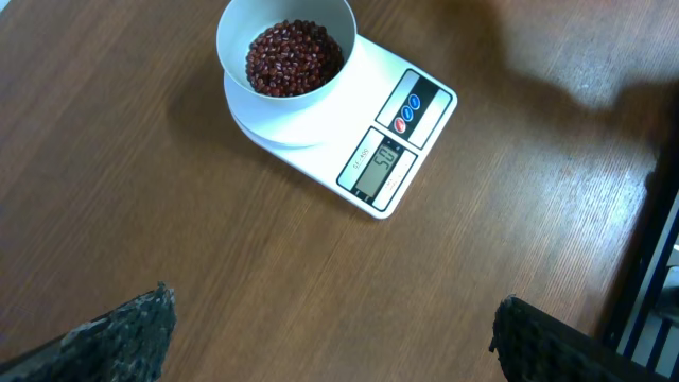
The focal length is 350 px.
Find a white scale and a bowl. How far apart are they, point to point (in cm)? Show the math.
White scale: at (357, 141), depth ≈ 33.7 cm
Bowl: at (250, 16), depth ≈ 32.0 cm
Difference across the image ≈ 15.2 cm
Depth difference = 33.7 - 32.0 = 1.7 cm
Straight-line distance = √(difference across the image² + depth difference²) = √(15.2² + 1.7²) = 15.3 cm
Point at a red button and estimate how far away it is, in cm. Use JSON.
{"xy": [399, 123], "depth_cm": 34.4}
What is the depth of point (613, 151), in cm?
35.1
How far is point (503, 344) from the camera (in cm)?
9.7
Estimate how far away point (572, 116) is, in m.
0.360
